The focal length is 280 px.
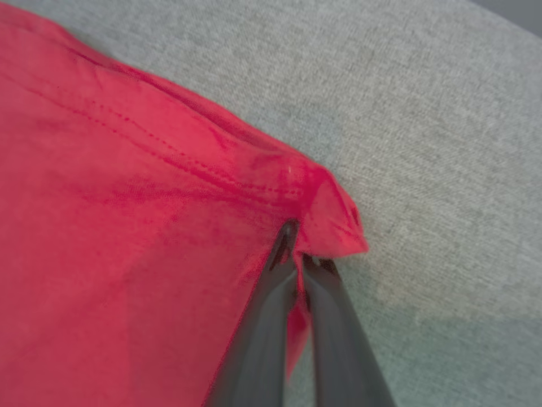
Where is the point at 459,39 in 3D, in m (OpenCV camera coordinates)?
(0.060, -0.052, 0.082)

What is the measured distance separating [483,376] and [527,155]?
0.237 feet

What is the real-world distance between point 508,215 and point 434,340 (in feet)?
0.15

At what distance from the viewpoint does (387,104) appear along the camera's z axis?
0.09m

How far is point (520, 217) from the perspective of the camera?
81mm

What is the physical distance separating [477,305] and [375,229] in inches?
1.59

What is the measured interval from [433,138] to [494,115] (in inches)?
0.83

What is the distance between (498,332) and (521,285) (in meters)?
0.02

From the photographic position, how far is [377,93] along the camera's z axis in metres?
0.09

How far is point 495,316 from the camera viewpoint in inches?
3.21

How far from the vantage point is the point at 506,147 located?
81mm

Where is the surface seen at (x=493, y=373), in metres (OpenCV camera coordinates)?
(0.071, 0.055, 0.082)

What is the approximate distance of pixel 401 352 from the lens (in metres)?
0.08

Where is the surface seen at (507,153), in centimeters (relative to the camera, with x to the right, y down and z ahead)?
(7.5, -1.6, 8.1)

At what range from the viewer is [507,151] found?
0.08m

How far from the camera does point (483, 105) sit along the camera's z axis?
0.269 feet

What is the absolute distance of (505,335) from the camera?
8.1cm

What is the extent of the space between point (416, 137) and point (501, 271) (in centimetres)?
5.0
